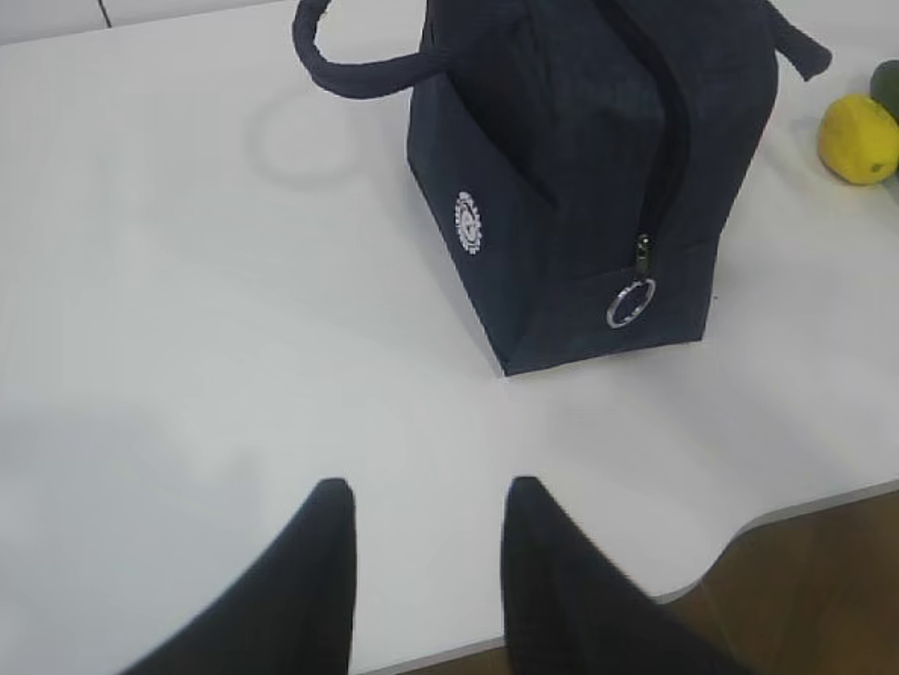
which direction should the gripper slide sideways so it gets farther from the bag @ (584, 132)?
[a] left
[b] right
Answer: [a] left
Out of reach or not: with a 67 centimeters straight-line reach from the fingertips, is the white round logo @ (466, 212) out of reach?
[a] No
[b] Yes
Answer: [a] No
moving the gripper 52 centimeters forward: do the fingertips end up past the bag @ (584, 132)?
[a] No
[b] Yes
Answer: [b] Yes
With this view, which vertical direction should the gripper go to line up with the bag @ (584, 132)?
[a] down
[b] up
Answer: [b] up
